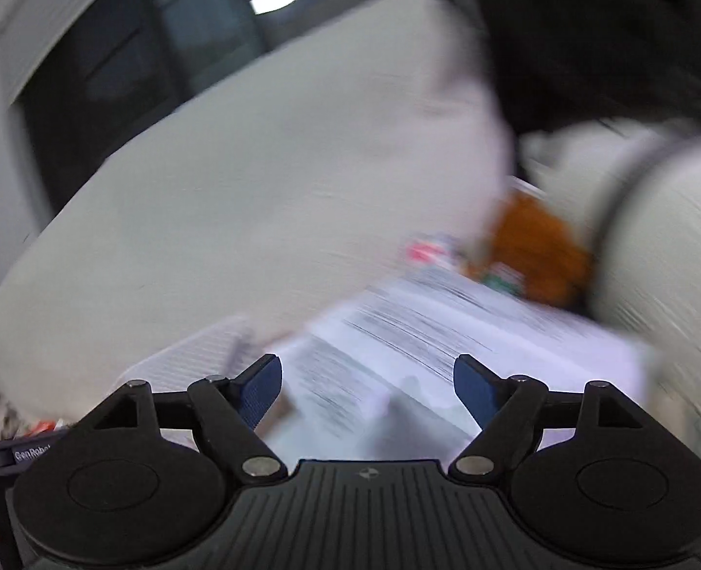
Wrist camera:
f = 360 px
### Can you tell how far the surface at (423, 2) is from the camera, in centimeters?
~44.3 cm.

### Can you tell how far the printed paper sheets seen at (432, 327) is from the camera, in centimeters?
~28.4 cm.

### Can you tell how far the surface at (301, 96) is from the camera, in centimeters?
~50.5 cm.

